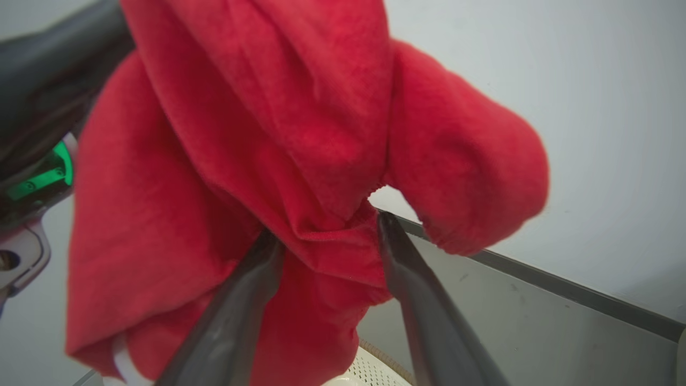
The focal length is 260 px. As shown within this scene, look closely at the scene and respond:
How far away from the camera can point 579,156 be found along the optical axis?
391 millimetres

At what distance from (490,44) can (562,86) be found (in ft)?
0.40

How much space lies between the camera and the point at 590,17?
297mm

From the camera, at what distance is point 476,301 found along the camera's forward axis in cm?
60.2

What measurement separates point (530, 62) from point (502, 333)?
19.72 inches

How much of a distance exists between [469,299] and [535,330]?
13.6 cm

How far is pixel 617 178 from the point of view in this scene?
0.37 m

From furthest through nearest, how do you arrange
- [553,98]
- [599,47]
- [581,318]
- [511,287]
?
1. [511,287]
2. [581,318]
3. [553,98]
4. [599,47]

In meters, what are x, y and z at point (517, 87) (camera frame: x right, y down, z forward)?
(0.273, -0.195, 0.401)

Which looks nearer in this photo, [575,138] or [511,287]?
[575,138]

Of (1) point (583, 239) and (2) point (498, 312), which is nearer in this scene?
(1) point (583, 239)

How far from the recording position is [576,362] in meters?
0.46

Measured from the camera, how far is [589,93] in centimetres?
34.0

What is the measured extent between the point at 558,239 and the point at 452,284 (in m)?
0.25

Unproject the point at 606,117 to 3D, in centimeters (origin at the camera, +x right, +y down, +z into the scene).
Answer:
(36.0, -12.9, 34.0)

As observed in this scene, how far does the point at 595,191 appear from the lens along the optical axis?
40.0 centimetres

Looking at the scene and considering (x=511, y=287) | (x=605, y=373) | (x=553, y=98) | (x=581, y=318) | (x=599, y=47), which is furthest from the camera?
(x=511, y=287)

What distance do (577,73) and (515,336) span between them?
48.1 cm

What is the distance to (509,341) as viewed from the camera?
0.52m

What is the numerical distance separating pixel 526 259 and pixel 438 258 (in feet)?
0.68

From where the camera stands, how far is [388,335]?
1.868 feet

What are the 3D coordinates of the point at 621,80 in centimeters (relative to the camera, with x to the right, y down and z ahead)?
(35.1, -16.6, 30.8)
